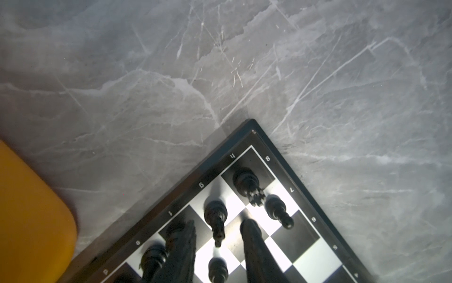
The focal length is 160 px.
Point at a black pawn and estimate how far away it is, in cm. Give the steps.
Pixel: (275, 205)
Opposite edges: (270, 217), (285, 209)
Apparent size = √((285 - 270)² + (217 - 209)²) = 17 px
Real size ≈ 1.4 cm
Distance = focal length · real size / apparent size = 160 · 1.4 / 17 = 13.2 cm
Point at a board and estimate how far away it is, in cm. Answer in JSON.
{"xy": [314, 256], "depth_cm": 13.5}
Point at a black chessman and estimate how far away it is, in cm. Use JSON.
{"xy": [215, 211], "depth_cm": 11.7}
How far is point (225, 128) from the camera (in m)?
0.138
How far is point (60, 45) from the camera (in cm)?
12.3
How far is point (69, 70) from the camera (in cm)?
12.5
